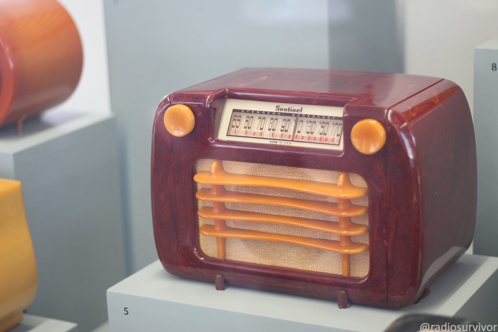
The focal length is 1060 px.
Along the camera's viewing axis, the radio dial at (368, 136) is 92.6 centimeters out.
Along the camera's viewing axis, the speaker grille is 100.2 centimeters out.
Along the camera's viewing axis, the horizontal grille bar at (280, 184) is 98.3 centimeters out.
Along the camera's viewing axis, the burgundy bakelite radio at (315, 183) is 97.4 centimeters out.
